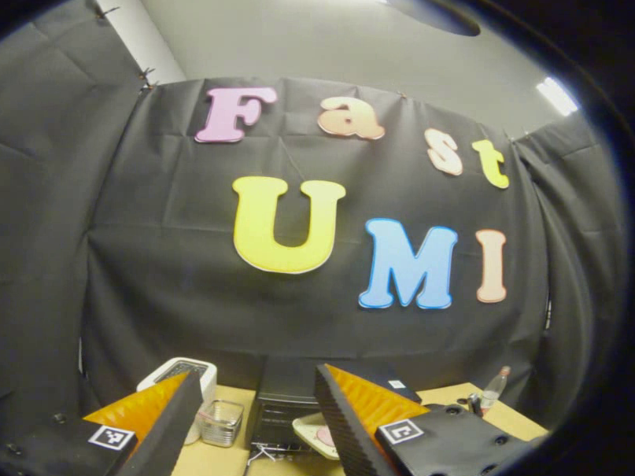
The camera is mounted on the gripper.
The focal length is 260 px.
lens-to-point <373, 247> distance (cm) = 79.7
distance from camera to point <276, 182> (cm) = 78.4
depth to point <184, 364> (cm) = 47.4
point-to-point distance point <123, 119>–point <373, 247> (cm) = 109.2
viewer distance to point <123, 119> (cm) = 67.5
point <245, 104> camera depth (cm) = 85.8
